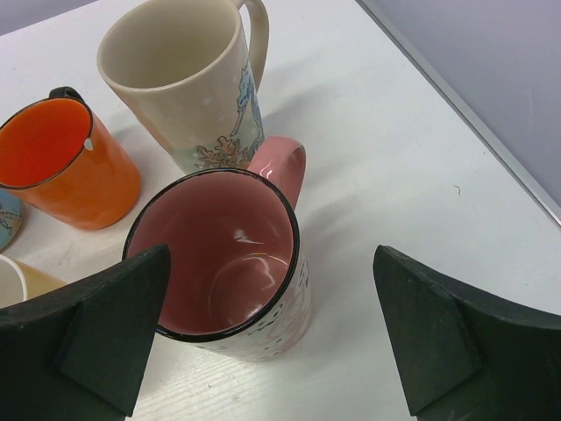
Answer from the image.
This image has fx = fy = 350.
nearer to end effector the orange mug seen at (44,132) vs the yellow mug seen at (24,282) ... the yellow mug
